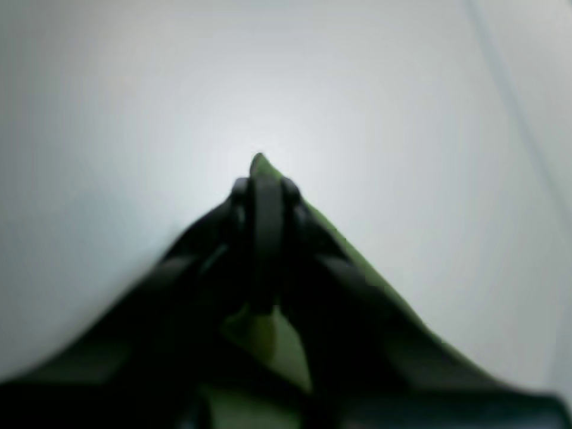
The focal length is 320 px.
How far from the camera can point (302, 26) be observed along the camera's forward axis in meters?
0.232

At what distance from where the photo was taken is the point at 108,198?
15.6 cm

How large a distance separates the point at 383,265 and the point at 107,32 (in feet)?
0.701

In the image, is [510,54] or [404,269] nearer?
[404,269]

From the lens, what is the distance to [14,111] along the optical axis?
0.147 m

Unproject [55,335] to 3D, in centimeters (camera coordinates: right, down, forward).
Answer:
(-10.3, 5.4, 13.4)

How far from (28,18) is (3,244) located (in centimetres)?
12.1

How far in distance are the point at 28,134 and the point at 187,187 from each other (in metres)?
0.080

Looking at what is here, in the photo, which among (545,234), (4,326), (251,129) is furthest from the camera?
(545,234)

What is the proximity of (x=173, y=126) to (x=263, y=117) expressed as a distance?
0.056 meters

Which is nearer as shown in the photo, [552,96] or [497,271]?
[497,271]

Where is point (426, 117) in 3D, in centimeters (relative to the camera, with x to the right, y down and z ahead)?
(10.7, -7.4, 25.9)

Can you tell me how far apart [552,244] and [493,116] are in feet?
0.379

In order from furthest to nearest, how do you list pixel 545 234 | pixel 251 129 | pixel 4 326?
pixel 545 234 > pixel 251 129 > pixel 4 326

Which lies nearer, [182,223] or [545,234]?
[182,223]

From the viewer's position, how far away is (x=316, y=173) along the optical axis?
207 mm

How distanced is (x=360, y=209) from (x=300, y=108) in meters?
0.077

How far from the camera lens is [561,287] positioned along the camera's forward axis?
0.885 feet

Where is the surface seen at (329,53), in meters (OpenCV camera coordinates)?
(0.030, -0.115, 0.237)

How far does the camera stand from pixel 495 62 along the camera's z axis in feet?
1.022

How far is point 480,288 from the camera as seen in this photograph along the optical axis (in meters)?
0.237

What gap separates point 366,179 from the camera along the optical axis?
0.729 ft

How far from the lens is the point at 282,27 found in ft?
0.739
